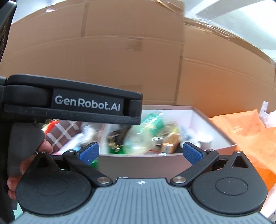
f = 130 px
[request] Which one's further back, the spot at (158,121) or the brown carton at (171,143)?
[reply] The spot at (158,121)
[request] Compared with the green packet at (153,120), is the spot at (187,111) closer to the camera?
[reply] No
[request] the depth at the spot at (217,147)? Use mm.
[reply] 283 mm
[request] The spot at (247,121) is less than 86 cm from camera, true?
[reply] Yes
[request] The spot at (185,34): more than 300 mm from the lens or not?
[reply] Yes
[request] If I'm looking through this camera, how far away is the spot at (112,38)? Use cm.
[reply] 34 cm
